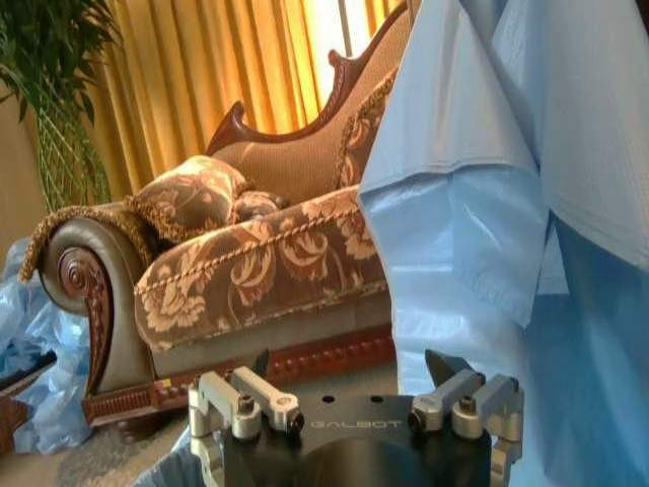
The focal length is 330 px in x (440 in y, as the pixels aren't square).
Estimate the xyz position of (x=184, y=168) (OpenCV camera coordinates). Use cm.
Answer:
(-56.7, -23.5, 129.3)

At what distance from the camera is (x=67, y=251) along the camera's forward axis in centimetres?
102.0

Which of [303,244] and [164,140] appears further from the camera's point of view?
[164,140]

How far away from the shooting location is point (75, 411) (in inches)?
47.07

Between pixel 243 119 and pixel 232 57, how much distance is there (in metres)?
0.738

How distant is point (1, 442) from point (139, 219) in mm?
915

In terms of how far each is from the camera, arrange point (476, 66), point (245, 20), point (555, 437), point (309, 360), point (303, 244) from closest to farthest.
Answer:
point (476, 66), point (555, 437), point (303, 244), point (309, 360), point (245, 20)

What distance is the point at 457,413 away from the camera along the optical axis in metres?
0.124

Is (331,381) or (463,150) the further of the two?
(331,381)

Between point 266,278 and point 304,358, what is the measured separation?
0.786ft

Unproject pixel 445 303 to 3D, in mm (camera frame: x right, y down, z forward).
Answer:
(87, 31, 243)

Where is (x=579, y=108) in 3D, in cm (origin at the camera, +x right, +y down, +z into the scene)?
(10.9, -4.6, 14.2)

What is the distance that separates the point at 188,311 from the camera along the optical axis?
37.18 inches

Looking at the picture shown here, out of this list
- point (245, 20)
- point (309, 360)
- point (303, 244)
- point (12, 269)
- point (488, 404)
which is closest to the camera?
point (488, 404)

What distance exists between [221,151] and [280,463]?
1.887 meters

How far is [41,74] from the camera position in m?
1.771

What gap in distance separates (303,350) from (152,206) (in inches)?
24.26

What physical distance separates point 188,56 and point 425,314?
268.5cm

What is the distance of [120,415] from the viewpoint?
107.8 centimetres

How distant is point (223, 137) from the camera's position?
73.72 inches

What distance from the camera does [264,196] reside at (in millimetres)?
1608

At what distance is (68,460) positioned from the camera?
1.141 meters
